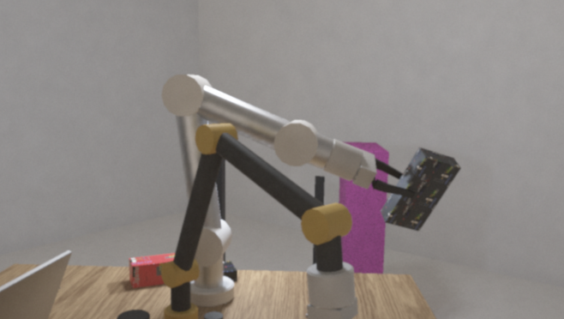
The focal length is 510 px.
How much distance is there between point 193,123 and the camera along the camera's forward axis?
3.714 ft

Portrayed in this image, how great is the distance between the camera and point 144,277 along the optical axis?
127.2 centimetres

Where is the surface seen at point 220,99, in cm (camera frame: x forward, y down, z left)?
(111.3, -13.1, 13.3)

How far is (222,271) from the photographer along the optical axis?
47.27 inches

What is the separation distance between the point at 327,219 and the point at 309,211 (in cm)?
3.3

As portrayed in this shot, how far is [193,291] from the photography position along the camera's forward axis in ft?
3.820

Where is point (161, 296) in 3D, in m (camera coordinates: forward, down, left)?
(1.220, 0.327, 0.287)

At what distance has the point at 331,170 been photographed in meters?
1.094

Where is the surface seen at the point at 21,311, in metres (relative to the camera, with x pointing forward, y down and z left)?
(0.808, 0.240, 0.410)

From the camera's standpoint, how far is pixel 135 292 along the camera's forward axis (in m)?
1.238

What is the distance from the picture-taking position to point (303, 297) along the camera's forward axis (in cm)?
122.7

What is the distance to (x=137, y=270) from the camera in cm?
126.3

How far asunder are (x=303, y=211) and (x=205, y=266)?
0.458m

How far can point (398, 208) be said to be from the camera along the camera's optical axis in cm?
112.9
